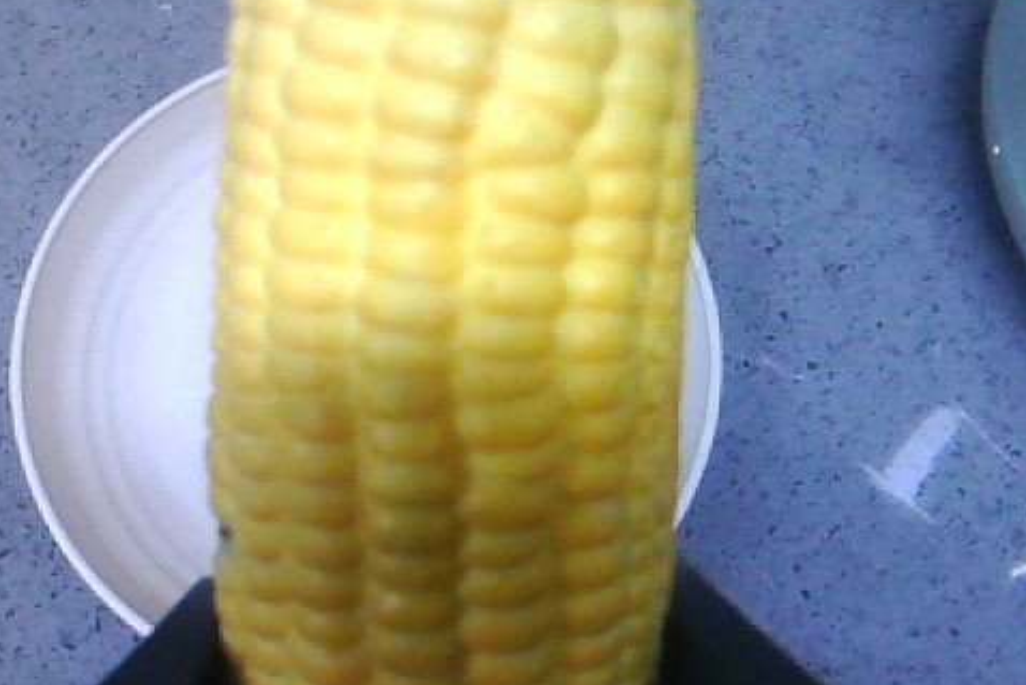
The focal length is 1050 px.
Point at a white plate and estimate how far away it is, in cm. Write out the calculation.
Pixel: (110, 374)
Endpoints: (111, 603), (119, 138)
Size in the image = √((119 − 111)² + (603 − 138)²) = 465 px
True size ≈ 13.2 cm
Depth = focal length × true size ÷ size in the image = 1050 × 13.2 ÷ 465 = 29.8 cm
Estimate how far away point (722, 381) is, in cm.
31.4
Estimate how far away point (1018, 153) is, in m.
0.298
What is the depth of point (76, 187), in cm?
29.9
